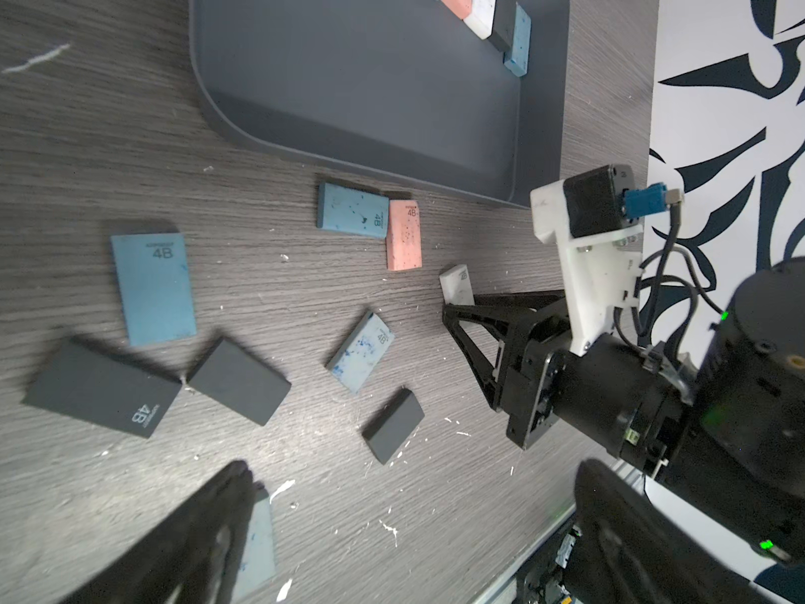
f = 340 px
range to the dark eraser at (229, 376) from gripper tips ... 11.4 cm
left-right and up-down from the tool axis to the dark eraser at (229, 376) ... 8.8 cm to the left / 2.3 cm down
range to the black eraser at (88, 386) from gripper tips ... 13.4 cm
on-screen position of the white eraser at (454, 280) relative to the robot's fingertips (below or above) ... above
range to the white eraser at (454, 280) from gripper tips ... 18.9 cm
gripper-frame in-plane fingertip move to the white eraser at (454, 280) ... 3.8 cm to the right / 2.7 cm down
